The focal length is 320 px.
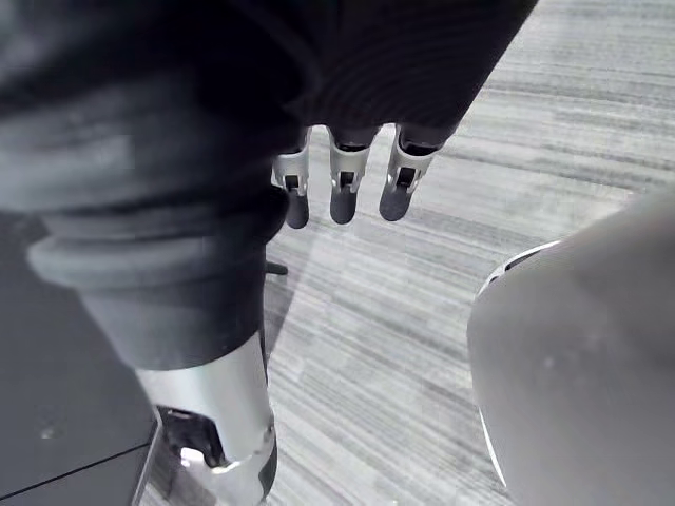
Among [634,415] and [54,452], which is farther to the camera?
[54,452]

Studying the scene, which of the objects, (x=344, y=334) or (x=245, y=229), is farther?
(x=344, y=334)

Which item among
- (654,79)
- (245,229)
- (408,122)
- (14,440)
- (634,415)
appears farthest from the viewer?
(654,79)

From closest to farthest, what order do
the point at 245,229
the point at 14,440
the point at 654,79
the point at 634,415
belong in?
the point at 245,229 → the point at 634,415 → the point at 14,440 → the point at 654,79

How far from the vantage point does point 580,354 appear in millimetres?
173

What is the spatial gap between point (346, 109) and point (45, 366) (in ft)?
1.571

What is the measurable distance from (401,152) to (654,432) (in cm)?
17.7

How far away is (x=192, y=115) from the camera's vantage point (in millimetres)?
45

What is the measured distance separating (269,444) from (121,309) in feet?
0.218

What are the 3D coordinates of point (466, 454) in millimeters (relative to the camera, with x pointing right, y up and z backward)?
(234, -312, -526)

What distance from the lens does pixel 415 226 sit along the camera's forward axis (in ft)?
1.986

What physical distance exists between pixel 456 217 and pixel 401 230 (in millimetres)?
102

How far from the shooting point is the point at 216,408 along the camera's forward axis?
79 millimetres

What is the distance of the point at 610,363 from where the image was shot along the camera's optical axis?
16.3 centimetres

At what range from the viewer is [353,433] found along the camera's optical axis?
2.075ft

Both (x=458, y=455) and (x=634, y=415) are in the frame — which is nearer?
(x=634, y=415)

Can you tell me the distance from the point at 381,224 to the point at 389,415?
372mm

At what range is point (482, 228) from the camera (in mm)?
544

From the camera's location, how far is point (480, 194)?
21.66 inches

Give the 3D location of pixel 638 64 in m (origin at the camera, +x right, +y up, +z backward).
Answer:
(0.468, 0.305, -0.453)

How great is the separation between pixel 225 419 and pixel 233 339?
24mm

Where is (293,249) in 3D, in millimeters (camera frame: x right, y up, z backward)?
(-78, 43, -749)

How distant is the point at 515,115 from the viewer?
53.1 centimetres
